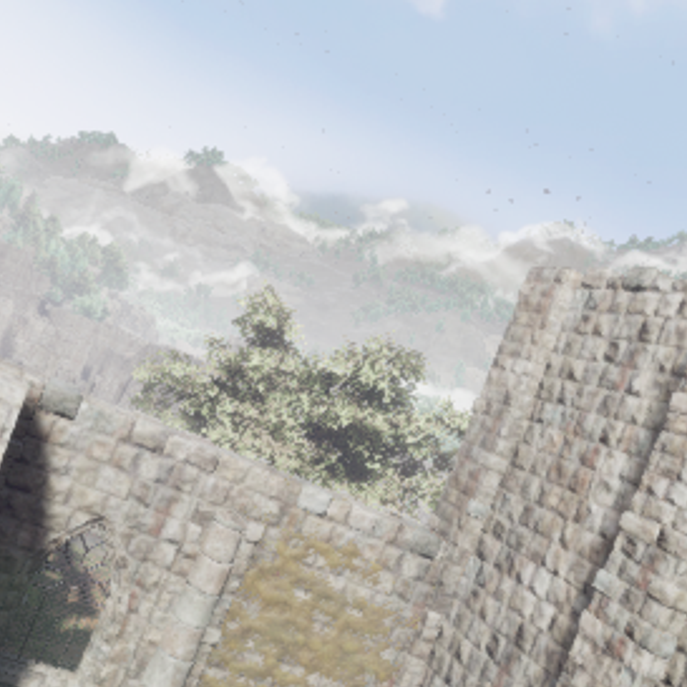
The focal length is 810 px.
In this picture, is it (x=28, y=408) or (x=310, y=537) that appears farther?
(x=310, y=537)

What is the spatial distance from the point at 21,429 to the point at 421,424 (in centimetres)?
1336

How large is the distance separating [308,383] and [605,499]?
1187 centimetres

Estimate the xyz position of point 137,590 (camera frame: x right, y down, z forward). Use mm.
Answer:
(-3801, 4477, 14341)

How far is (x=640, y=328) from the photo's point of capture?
49.1 feet

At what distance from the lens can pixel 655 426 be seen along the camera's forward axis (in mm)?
13839

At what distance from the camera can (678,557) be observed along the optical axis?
1203 centimetres

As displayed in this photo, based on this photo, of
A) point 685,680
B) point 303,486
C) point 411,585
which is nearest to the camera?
point 685,680

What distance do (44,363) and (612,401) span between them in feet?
129

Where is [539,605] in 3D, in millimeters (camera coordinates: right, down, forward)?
(3247, 4490, 14534)

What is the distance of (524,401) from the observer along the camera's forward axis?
54.9 ft

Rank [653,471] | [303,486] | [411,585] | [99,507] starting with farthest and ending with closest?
1. [411,585]
2. [303,486]
3. [99,507]
4. [653,471]

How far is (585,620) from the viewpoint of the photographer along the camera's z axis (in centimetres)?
1297

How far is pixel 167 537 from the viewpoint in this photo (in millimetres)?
14449

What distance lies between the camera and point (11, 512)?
1334cm

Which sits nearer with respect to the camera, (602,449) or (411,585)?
(602,449)

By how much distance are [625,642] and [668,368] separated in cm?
447

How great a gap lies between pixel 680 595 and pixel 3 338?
57083 millimetres

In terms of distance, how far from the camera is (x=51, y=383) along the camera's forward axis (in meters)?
13.4

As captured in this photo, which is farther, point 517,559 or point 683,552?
point 517,559

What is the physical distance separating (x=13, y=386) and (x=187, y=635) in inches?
218

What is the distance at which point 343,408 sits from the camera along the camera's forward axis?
75.6ft

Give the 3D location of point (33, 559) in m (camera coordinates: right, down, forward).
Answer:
(-5.47, 3.81, 13.61)
